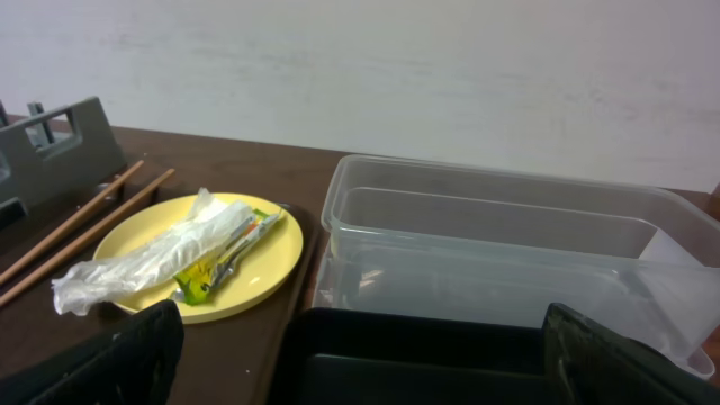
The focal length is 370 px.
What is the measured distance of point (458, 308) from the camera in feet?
0.933

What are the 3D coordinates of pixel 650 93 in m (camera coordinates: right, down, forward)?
(0.432, -0.157, 0.532)

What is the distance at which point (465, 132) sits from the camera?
1.919 ft

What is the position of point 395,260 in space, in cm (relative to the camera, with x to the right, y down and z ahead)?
(2.7, 4.2, 26.0)

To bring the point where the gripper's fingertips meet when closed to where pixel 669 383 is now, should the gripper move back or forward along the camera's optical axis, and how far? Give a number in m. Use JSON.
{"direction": "back", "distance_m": 0.037}

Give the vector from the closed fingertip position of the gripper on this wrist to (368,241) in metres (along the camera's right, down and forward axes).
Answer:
(0.008, -0.007, 0.154)

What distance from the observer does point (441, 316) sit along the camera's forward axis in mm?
290

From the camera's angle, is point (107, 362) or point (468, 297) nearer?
point (107, 362)

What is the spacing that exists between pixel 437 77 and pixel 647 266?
390 mm

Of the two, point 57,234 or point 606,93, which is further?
point 606,93

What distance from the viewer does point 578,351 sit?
76mm

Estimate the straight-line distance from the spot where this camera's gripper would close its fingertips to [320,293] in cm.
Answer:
24.1

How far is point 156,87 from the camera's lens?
0.597m

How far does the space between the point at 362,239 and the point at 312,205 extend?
0.739ft

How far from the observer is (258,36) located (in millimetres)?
546

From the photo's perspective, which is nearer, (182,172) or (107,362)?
(107,362)

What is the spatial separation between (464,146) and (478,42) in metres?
0.158

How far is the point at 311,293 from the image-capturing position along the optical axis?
0.330 metres

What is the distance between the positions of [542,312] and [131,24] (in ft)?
2.181

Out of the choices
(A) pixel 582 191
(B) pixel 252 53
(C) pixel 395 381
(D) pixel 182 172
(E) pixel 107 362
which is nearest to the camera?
(E) pixel 107 362

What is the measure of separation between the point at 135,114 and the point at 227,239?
0.411 meters

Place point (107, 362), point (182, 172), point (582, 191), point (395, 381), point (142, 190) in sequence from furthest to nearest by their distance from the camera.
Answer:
point (182, 172) → point (142, 190) → point (582, 191) → point (395, 381) → point (107, 362)

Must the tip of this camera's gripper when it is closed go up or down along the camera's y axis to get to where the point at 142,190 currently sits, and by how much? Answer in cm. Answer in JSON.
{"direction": "up", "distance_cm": 4.7}

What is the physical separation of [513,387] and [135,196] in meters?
0.422

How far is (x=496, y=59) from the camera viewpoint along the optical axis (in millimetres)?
529

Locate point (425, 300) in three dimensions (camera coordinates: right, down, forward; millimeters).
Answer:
(54, 78, 284)

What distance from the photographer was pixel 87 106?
1.462 feet
